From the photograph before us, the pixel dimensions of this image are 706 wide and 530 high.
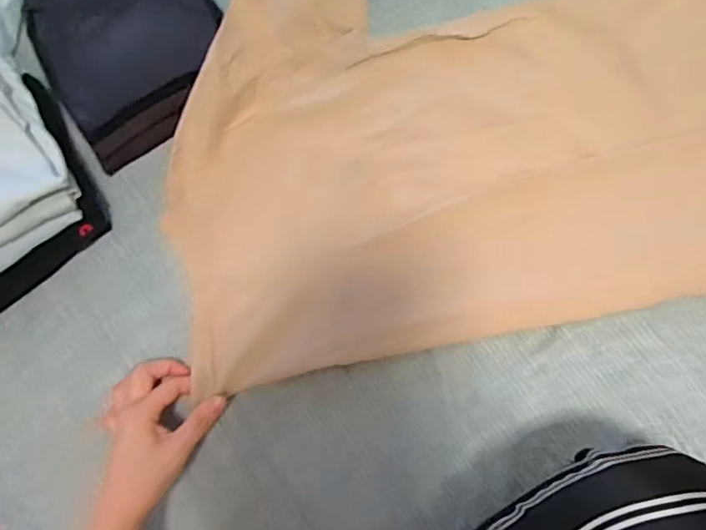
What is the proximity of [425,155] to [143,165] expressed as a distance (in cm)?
29.6

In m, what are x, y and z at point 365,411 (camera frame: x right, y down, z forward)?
(0.012, 0.131, 0.466)

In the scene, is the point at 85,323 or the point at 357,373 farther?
the point at 85,323

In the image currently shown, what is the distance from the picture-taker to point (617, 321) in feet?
1.438

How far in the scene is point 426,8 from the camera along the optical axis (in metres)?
0.522

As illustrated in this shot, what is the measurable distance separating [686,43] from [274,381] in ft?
1.559

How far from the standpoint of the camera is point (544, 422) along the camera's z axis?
434mm

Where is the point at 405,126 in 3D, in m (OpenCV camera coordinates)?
(0.049, -0.128, 0.482)

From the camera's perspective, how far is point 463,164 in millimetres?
462

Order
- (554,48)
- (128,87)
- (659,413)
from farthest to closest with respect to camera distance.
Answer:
(128,87) > (554,48) > (659,413)

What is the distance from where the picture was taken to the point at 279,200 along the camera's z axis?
19.89 inches

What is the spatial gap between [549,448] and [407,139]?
29.6cm

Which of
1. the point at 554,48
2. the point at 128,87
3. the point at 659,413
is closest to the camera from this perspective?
the point at 659,413

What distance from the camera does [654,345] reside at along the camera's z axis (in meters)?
0.431

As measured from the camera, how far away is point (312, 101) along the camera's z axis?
507 millimetres

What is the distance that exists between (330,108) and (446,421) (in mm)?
309

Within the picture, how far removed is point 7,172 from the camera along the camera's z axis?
48.6cm

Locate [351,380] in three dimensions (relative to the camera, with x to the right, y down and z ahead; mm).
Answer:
(-1, 104, 470)

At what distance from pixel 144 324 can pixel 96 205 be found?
0.139 m

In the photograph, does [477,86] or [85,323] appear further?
[85,323]

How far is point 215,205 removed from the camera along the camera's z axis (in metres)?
0.507

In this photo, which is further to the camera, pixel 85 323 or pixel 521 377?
pixel 85 323

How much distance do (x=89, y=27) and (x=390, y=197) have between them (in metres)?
0.335
